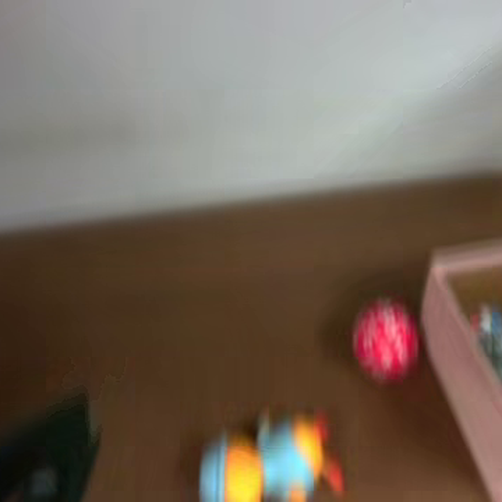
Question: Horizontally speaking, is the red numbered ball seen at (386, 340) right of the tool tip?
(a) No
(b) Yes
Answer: b

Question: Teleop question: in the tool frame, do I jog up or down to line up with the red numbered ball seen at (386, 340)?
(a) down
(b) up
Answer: a

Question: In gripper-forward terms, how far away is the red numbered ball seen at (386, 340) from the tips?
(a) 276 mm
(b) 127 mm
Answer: a

